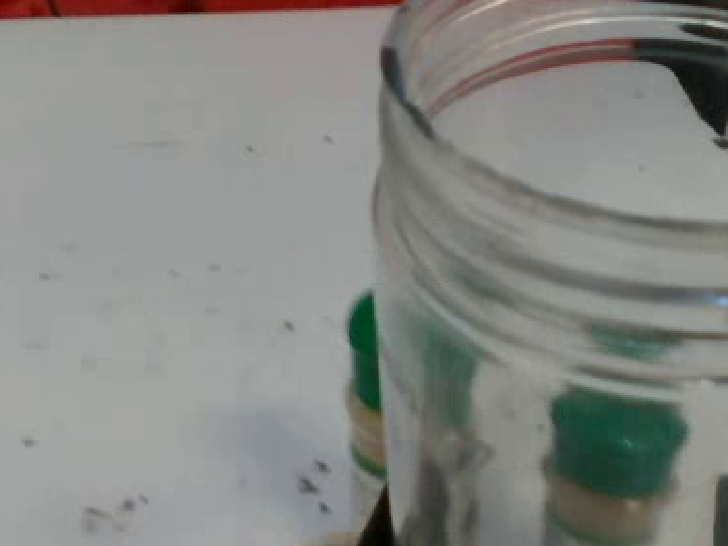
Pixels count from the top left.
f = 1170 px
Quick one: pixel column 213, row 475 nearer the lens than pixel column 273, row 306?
Yep
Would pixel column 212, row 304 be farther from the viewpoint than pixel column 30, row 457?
Yep
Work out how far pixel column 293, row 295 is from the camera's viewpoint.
Roughly 506 millimetres
